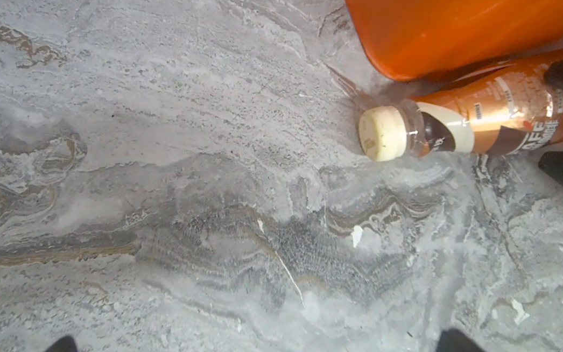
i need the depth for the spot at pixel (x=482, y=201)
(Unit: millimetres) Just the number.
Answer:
266
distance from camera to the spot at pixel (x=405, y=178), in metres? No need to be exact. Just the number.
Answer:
0.25
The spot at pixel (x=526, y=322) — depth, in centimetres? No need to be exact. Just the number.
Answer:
25
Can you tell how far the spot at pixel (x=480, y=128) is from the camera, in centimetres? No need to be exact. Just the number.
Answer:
23
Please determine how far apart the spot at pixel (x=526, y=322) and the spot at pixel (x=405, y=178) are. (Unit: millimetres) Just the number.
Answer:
114
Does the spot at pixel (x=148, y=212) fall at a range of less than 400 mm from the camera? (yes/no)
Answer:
Yes.
